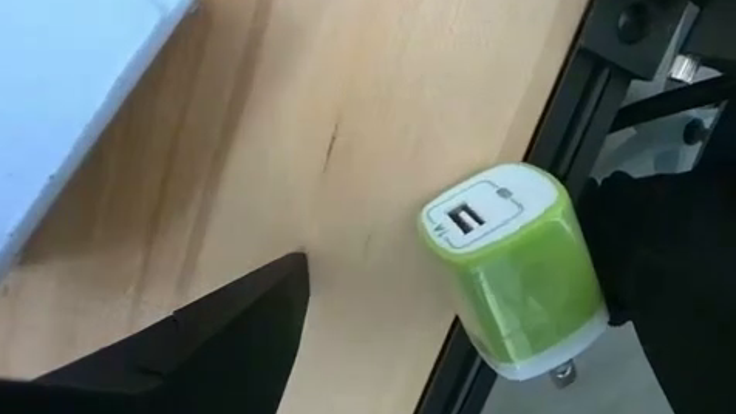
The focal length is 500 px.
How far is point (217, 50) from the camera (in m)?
0.086
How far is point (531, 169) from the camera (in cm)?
10.5
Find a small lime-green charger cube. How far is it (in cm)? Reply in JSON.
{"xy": [501, 230], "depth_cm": 9.2}
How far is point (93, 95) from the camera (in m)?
0.068
